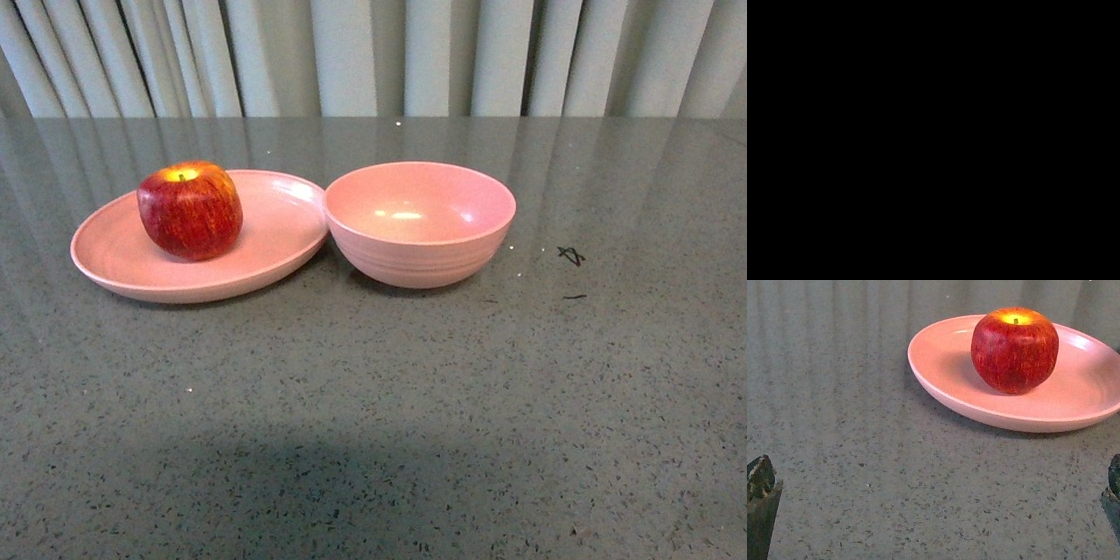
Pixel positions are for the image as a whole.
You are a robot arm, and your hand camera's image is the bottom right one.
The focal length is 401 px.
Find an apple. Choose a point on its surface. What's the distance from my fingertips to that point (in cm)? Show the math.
Where the fingertips would meet: at (933, 460), depth: about 10.2 cm
Apple: at (1014, 350), depth: about 30.8 cm
Forward = object depth - fingertip depth = 30.8 - 10.2 = 20.6 cm
Right of the fingertips: about 8.1 cm
Down from the fingertips: about -4.2 cm
Distance = sqrt(forward^2 + right^2 + down^2) = sqrt(20.6^2 + 8.1^2 + (-4.2)^2) = 22.5 cm
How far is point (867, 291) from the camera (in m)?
0.608
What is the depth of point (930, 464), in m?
0.274
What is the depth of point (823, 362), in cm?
40.4
